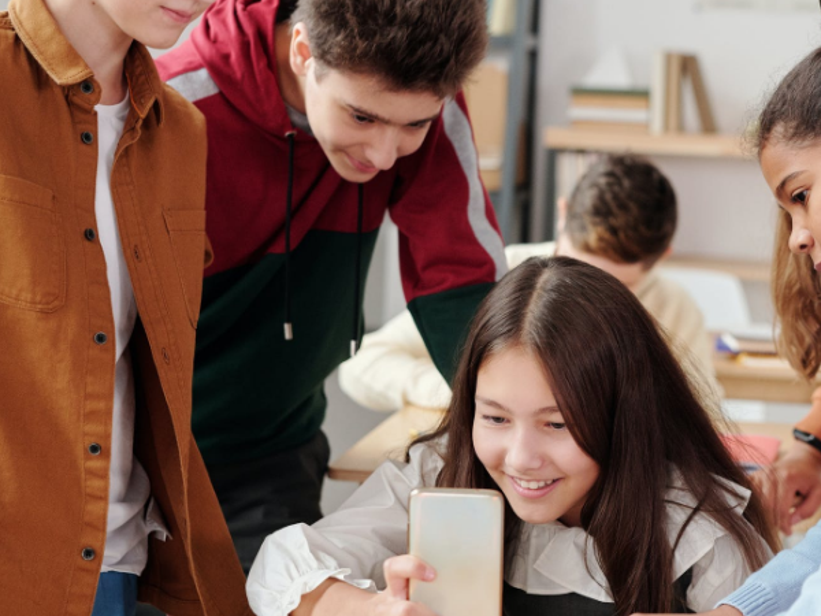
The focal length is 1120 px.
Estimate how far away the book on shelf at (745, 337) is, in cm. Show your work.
Edge pixels: (714, 340), (774, 339)
Actual size ≈ 16.1 cm
Size in the image = √((774 - 714)² + (340 - 339)²) = 60 px
Distance = focal length · actual size / size in the image = 1120 · 16.1 / 60 = 300.5 cm
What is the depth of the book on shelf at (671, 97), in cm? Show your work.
Edge pixels: (681, 51), (681, 132)
Actual size ≈ 30.1 cm
Size in the image = 132 - 51 = 81 px
Distance = focal length · actual size / size in the image = 1120 · 30.1 / 81 = 416.2 cm
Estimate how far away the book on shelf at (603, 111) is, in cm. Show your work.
Edge pixels: (567, 107), (650, 111)
Actual size ≈ 30.6 cm
Size in the image = √((650 - 567)² + (111 - 107)²) = 83 px
Distance = focal length · actual size / size in the image = 1120 · 30.6 / 83 = 412.9 cm
